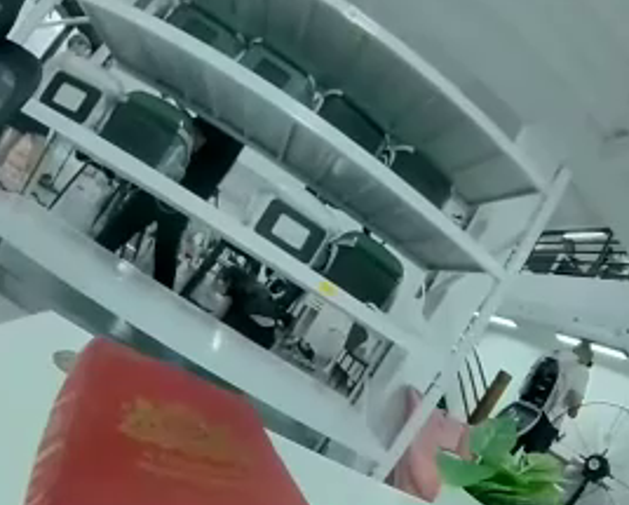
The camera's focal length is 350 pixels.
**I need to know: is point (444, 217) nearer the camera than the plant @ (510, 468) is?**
no

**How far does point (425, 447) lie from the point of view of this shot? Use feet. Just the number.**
5.2

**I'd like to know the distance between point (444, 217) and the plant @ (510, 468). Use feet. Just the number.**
3.5

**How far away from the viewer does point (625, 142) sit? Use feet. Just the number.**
6.2

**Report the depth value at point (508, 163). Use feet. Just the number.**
4.7

